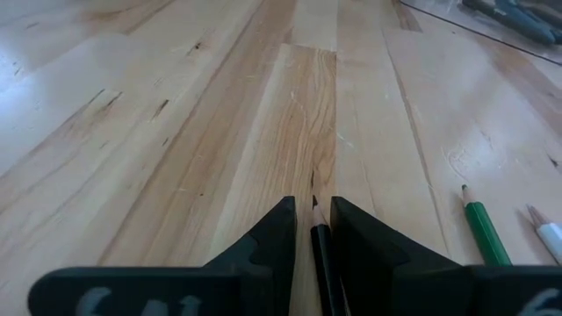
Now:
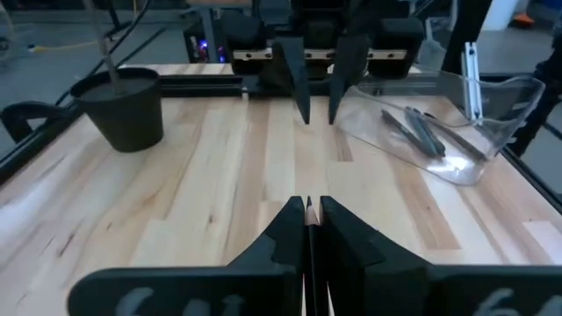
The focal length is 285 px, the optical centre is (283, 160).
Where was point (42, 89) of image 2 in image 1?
out of view
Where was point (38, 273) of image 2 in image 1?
out of view
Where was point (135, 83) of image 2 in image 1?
out of view
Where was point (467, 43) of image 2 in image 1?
out of view
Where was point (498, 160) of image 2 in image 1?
out of view
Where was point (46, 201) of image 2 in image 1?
out of view
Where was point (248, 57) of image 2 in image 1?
out of view
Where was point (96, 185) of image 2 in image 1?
out of view
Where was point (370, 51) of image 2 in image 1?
out of view
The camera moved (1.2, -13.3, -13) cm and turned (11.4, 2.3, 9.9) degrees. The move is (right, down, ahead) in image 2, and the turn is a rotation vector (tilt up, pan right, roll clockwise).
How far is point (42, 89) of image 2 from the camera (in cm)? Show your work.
Match in image 1: out of view, so can't triangulate
Depth ≈ 252.6 cm
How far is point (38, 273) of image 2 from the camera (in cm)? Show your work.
Match in image 1: out of view, so can't triangulate
Depth ≈ 28.2 cm
